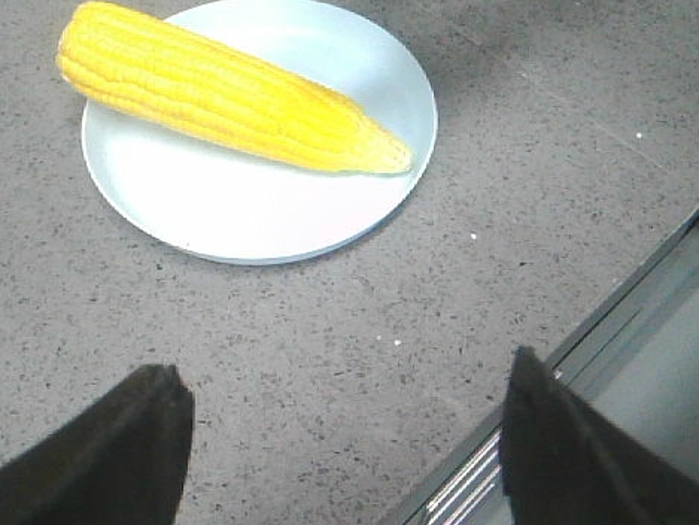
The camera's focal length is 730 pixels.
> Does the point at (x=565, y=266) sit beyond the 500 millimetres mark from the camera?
Nope
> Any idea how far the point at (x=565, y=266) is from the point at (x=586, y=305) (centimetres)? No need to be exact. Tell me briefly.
The distance from the point at (x=565, y=266) to the point at (x=586, y=305) is 2 centimetres.
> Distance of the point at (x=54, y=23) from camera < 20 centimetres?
Nope
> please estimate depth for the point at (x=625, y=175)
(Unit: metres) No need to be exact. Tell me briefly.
The camera is separated from the point at (x=625, y=175) by 0.39 metres.
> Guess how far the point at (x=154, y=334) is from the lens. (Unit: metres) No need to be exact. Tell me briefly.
From where the picture was taken, the point at (x=154, y=334) is about 0.33 metres away.
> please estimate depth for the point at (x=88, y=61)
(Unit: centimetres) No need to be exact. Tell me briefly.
The distance between the lens and the point at (x=88, y=61) is 35 centimetres.
